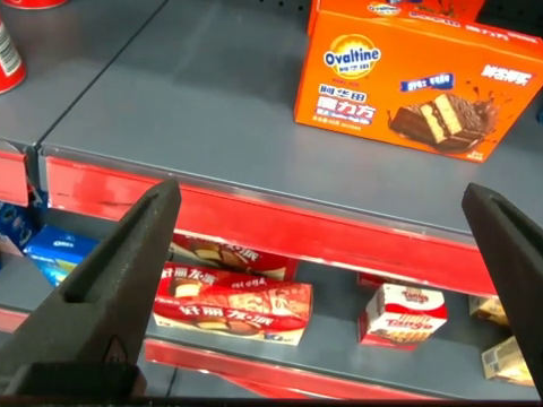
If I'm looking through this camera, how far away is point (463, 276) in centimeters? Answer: 27.3
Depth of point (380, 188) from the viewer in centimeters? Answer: 28.6
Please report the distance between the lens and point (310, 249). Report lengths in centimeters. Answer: 27.9
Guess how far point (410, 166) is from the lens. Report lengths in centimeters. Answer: 30.6
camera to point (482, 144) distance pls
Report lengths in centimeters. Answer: 30.5
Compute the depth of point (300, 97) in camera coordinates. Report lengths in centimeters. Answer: 30.1
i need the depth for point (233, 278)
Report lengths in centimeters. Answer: 55.5
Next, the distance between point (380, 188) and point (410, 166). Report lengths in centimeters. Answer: 4.3
